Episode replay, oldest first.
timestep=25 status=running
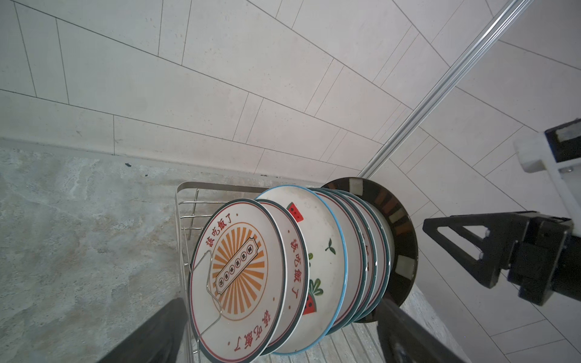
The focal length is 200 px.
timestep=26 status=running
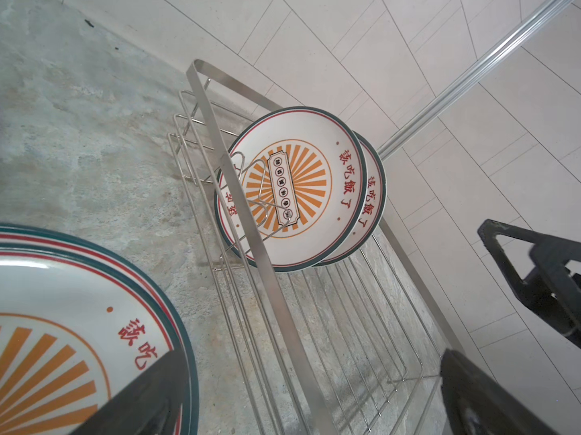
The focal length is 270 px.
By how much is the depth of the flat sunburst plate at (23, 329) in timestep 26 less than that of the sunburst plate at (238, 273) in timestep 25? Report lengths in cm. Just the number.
11.2
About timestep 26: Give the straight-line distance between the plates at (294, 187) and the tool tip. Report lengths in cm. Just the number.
22.6
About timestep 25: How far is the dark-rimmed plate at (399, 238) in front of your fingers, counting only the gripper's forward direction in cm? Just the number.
17.2
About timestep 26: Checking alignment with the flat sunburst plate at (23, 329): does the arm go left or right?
left
